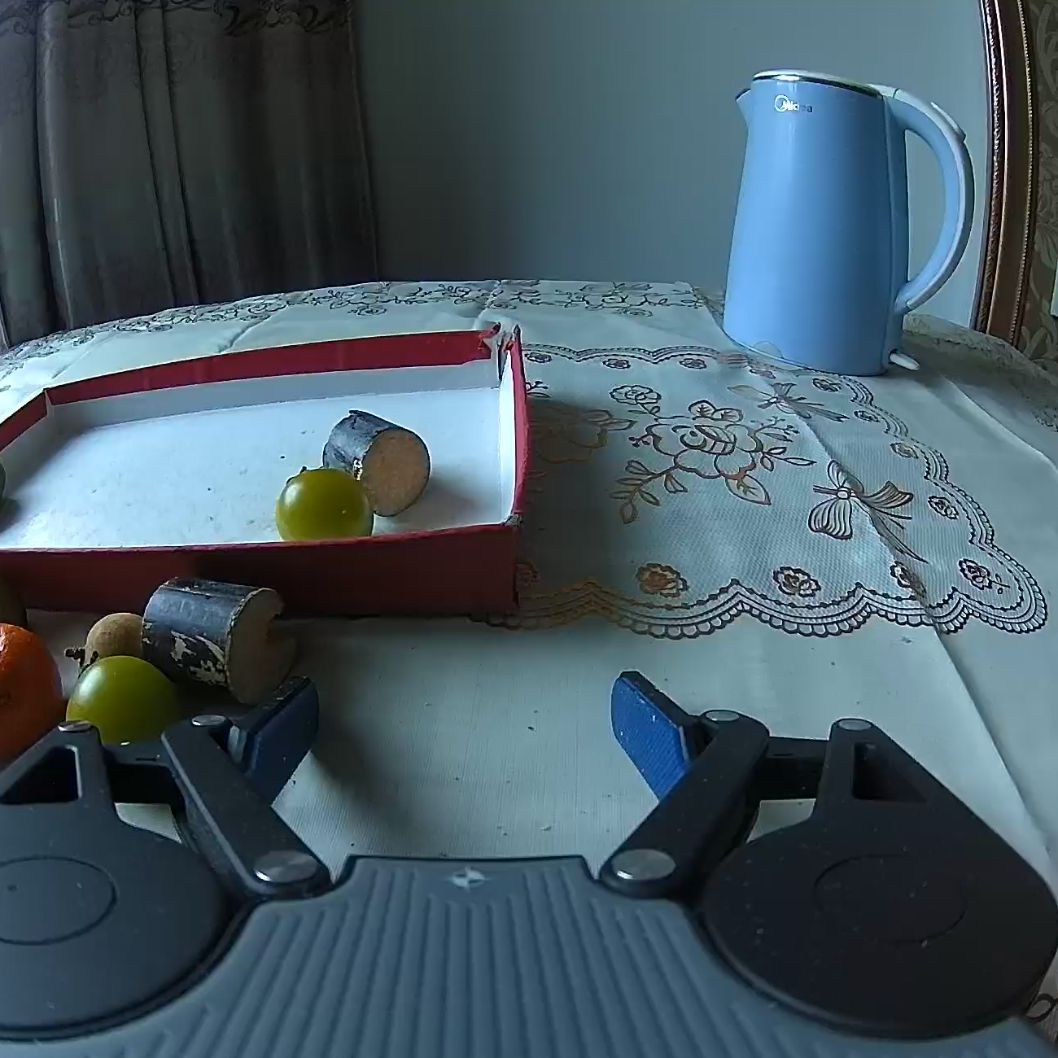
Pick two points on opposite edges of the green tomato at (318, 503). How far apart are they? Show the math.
Actual size ≈ 3.3 cm
Opposite edges: (276, 506), (369, 500)
Size in the image = √((369 − 276)² + (506 − 500)²) = 93 px
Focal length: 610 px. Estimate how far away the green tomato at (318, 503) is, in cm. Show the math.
Depth = focal length × actual size / size in the image = 610 × 3.3 / 93 = 21.6 cm
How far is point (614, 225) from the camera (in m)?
1.002
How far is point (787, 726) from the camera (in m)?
0.148
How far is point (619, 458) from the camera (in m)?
0.274
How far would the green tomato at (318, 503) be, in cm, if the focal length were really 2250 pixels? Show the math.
Depth = focal length × actual size / size in the image = 2250 × 3.3 / 93 = 79.8 cm
